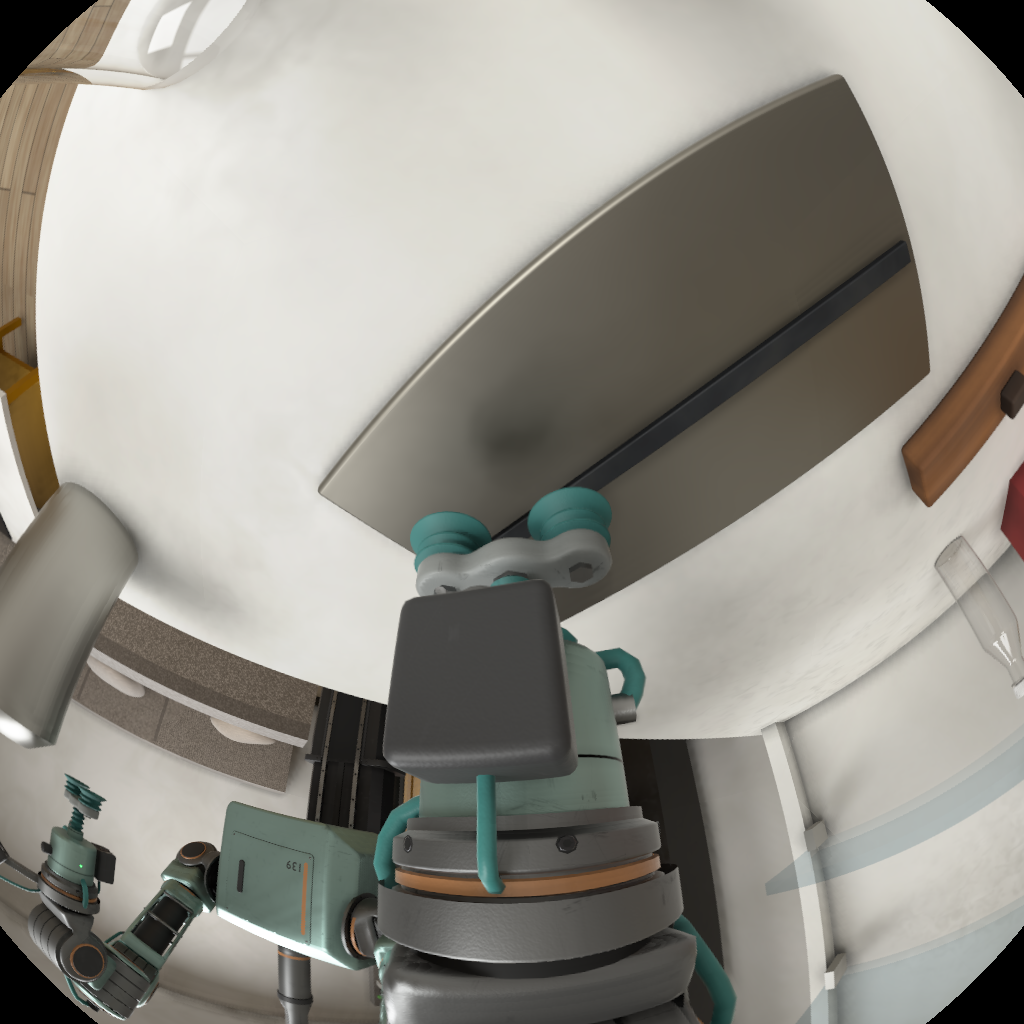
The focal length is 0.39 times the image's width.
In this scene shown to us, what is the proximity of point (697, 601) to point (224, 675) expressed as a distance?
192.9cm

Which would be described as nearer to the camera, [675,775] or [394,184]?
[394,184]

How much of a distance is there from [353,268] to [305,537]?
15.3 centimetres

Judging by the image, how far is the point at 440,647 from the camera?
6.8 centimetres

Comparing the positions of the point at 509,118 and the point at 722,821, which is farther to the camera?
the point at 722,821

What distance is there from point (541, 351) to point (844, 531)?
10.92 inches

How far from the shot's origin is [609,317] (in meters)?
0.132

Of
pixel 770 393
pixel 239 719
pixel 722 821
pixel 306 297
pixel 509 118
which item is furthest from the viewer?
pixel 239 719

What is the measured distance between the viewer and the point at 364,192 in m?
0.101

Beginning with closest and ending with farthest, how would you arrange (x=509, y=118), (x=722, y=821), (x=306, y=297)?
(x=509, y=118), (x=306, y=297), (x=722, y=821)

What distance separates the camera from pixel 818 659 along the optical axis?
42.2 centimetres

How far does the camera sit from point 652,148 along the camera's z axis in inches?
3.63

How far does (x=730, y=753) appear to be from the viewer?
0.891 m

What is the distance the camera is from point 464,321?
0.136 m

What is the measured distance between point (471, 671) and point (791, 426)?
7.59 inches

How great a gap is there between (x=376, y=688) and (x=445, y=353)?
1.120 ft

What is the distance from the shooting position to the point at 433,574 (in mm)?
132

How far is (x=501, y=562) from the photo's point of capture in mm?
129

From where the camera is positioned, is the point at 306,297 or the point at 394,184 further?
the point at 306,297

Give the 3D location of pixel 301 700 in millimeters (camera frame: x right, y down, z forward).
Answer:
(-980, 877, 1525)

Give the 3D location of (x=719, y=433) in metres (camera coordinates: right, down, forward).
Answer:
(0.098, -0.037, 0.167)

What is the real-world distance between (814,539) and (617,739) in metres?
0.256

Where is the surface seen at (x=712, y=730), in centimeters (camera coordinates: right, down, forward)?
(37.0, 40.4, 59.2)
